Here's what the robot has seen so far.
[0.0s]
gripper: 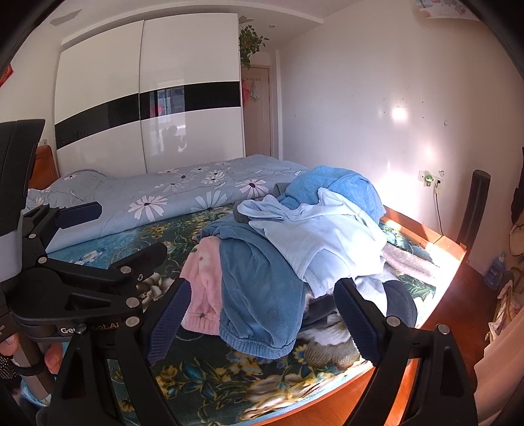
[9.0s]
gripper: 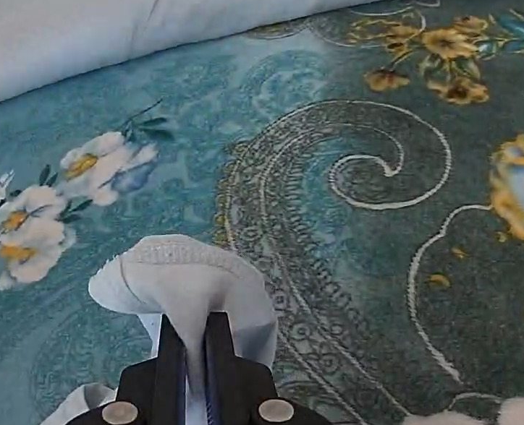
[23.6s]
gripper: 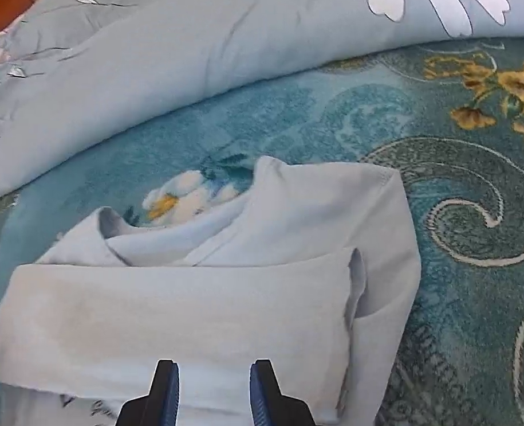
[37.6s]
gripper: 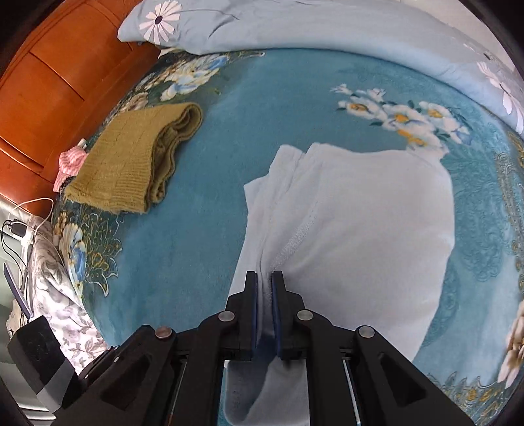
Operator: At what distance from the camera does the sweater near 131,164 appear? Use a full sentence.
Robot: Relative to the camera, the sweater near 131,164 sits at a depth of 23.7cm.
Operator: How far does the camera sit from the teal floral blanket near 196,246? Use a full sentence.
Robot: The distance from the camera to the teal floral blanket near 196,246 comes out to 21.7cm.
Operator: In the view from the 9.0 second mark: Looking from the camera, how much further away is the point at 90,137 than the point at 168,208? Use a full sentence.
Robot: Measured from the camera, the point at 90,137 sits behind the point at 168,208 by 7.2cm.
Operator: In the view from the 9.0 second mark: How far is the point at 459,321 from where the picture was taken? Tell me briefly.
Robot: The depth of the point at 459,321 is 18.9cm.
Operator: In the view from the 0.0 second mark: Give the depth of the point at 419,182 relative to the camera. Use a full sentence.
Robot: Along the camera's viewing axis, the point at 419,182 is 131.2cm out.
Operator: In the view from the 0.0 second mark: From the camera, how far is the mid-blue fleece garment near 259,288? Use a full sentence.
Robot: Looking through the camera, the mid-blue fleece garment near 259,288 is about 27.7cm away.
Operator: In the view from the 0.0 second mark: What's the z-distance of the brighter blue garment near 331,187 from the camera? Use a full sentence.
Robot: The distance from the camera to the brighter blue garment near 331,187 comes out to 39.8cm.
